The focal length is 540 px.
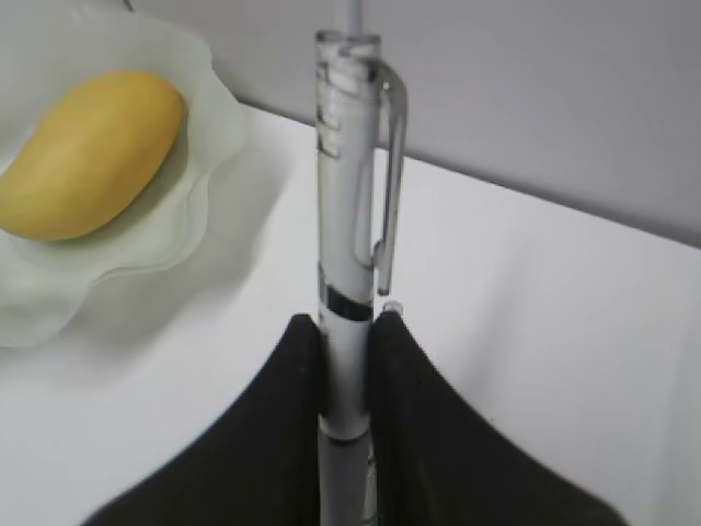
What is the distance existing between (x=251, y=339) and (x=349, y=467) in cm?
15.7

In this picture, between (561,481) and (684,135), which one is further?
(684,135)

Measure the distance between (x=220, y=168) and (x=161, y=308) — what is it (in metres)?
0.090

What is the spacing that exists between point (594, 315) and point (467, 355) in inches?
2.57

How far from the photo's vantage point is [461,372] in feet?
0.841

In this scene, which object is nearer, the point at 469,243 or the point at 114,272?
the point at 114,272

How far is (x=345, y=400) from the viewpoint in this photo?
11.4 cm

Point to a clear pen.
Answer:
(351, 198)

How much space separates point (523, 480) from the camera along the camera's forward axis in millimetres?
63

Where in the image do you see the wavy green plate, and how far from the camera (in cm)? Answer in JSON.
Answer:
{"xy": [214, 121], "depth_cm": 30.4}

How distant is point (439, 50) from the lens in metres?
0.273

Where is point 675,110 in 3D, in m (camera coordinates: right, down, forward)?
(0.145, -0.059, 0.243)

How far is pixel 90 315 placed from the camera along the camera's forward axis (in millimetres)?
287

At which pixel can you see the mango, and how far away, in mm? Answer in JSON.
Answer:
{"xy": [92, 153], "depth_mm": 290}

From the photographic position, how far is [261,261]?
0.957ft

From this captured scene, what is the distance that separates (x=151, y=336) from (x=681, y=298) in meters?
0.264

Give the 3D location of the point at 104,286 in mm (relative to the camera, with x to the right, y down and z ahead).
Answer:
(-135, 24, 294)

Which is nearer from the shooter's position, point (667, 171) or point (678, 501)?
point (678, 501)

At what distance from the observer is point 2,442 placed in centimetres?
26.1

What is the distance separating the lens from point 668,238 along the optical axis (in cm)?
30.0
